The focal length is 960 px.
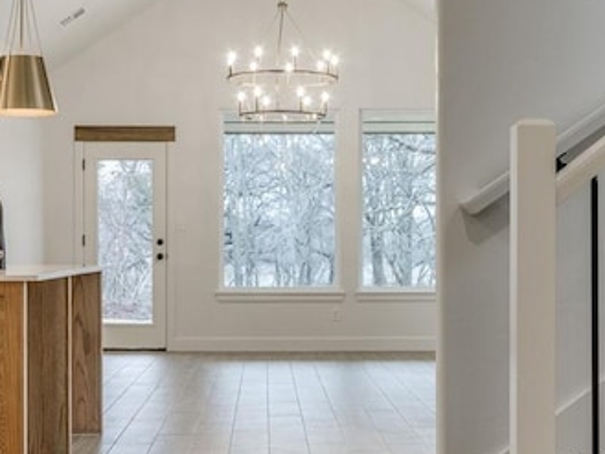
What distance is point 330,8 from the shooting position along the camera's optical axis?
9.45m

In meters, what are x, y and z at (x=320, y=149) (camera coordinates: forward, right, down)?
(9.59, 0.18, -0.77)

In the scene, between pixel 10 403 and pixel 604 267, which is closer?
pixel 604 267

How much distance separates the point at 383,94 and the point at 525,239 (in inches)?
303

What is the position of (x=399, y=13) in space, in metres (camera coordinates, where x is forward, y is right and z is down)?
(9.50, 0.95, -2.09)

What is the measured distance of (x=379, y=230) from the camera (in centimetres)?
958

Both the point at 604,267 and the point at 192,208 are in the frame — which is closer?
the point at 604,267

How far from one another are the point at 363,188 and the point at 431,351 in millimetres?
1740

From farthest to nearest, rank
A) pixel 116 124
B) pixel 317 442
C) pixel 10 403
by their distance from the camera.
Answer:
pixel 116 124
pixel 317 442
pixel 10 403

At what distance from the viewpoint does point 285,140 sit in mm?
9604

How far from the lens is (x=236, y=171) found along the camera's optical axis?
9594 millimetres

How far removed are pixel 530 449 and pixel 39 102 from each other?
10.0 ft

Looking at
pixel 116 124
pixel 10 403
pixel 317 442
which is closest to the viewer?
pixel 10 403

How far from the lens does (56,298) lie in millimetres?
4313

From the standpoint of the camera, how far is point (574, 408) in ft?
8.82

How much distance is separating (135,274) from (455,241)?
23.3 ft

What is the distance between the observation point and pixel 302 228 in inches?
378

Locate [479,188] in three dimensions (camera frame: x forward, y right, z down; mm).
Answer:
(2703, 491, -107)

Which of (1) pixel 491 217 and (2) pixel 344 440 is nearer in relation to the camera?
(1) pixel 491 217

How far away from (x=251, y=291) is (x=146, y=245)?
3.71 ft

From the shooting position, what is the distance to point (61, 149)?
9.43 meters

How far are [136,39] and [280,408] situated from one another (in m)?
4.79

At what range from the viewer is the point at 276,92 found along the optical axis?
9334 mm
